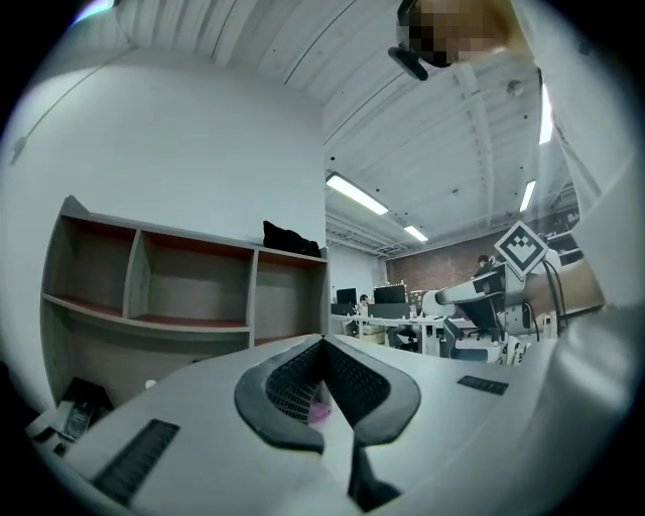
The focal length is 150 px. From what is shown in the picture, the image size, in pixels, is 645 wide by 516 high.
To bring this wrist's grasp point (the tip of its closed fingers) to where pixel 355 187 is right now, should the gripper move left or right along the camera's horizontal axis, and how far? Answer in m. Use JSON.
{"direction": "right", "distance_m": 0.415}

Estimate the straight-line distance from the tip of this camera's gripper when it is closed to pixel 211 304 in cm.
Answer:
46.8

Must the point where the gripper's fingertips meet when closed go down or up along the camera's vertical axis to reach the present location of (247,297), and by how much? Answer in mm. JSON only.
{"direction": "down", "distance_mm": 65}

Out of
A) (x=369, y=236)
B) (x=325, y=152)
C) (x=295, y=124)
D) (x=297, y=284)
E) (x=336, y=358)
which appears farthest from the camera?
(x=369, y=236)

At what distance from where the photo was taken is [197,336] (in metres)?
0.348

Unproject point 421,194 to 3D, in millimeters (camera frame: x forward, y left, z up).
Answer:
(2412, -1866, 1181)

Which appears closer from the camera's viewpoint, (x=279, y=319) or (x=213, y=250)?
(x=213, y=250)

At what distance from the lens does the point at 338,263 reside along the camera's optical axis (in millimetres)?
4318

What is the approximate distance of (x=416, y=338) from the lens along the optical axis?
242.1cm

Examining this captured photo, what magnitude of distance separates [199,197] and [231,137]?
0.358m

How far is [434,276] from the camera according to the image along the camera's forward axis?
4.142 m

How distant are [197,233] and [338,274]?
395.2cm

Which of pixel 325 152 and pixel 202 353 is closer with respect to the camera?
pixel 202 353

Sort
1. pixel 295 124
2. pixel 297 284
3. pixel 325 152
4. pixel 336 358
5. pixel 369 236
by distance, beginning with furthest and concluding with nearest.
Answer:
1. pixel 369 236
2. pixel 325 152
3. pixel 295 124
4. pixel 297 284
5. pixel 336 358

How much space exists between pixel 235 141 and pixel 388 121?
1665 millimetres

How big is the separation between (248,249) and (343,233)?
3.798 metres

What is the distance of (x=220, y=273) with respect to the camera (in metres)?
0.443

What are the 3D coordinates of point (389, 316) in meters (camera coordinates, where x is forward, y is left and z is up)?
(2.292, -1.121, -0.988)

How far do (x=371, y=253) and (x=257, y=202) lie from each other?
4.976m

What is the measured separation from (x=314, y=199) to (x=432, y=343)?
358.1 centimetres

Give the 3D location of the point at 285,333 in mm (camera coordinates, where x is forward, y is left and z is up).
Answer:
(525, 134, -284)

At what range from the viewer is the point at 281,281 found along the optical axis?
0.569 meters

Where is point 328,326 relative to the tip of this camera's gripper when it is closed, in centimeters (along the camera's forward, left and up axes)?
(39.3, -1.5, -18.7)

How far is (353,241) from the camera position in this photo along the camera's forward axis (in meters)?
4.386

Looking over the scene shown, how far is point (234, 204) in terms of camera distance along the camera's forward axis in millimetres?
505

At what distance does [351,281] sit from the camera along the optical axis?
444.3 centimetres
